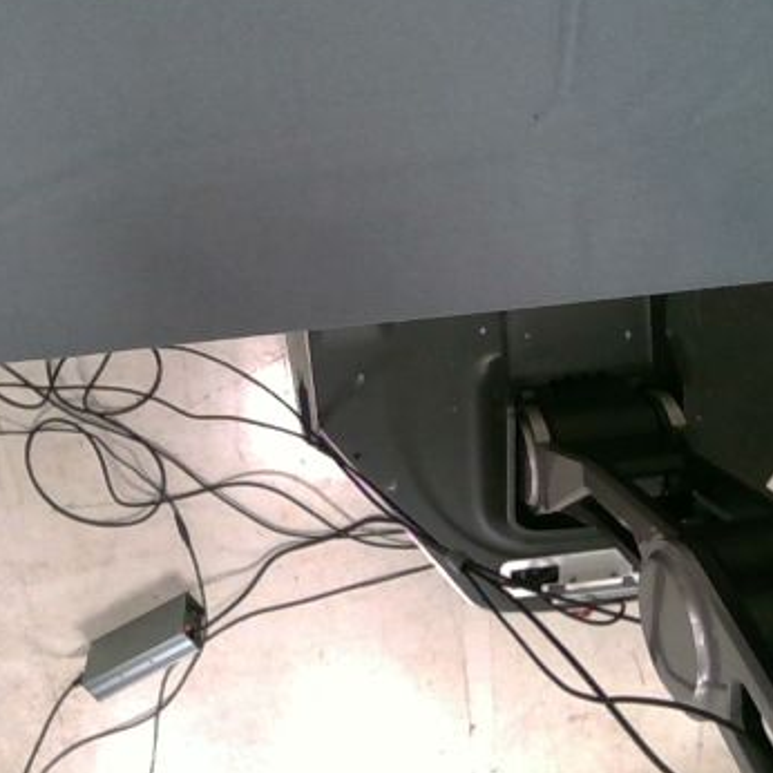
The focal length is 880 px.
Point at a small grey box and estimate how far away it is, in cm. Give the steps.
Pixel: (144, 646)
Endpoints: (83, 678), (203, 615)
Apparent span = √((203 − 83)² + (678 − 615)²) = 136 px
Real span ≈ 21.7 cm
Depth = focal length × real span / apparent span = 880 × 21.7 / 136 = 140.4 cm
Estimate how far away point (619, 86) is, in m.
0.276
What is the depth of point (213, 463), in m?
1.274
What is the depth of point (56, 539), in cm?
132.4
